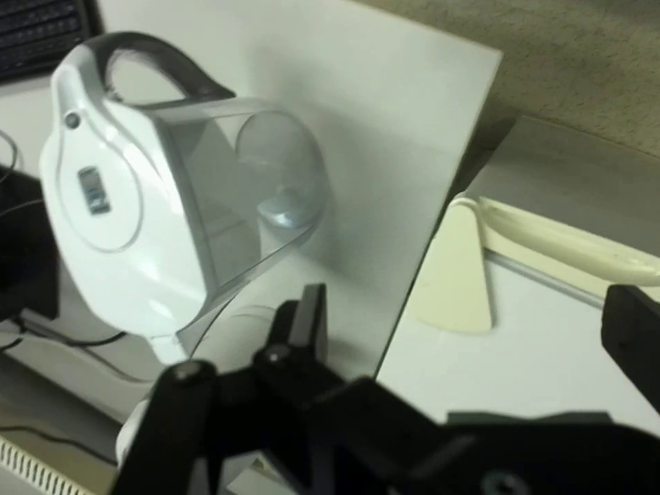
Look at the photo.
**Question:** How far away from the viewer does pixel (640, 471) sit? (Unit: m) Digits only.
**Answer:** 0.079

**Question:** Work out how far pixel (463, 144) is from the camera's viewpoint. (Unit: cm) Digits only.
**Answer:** 54.1

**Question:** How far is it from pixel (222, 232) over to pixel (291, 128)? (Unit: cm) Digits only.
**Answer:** 23.2

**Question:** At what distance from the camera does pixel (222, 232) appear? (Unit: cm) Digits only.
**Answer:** 42.9

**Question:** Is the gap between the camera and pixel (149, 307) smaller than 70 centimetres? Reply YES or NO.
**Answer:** YES

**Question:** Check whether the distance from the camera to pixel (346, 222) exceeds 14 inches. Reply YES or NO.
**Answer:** YES

